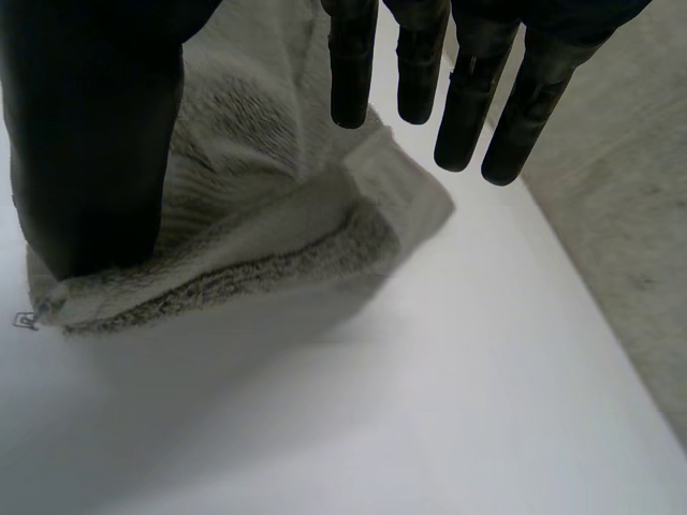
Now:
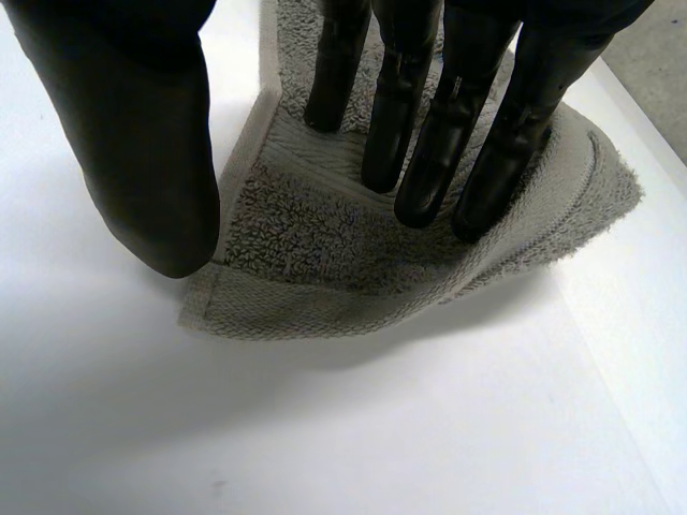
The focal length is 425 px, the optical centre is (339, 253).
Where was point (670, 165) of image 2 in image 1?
[518, 197]
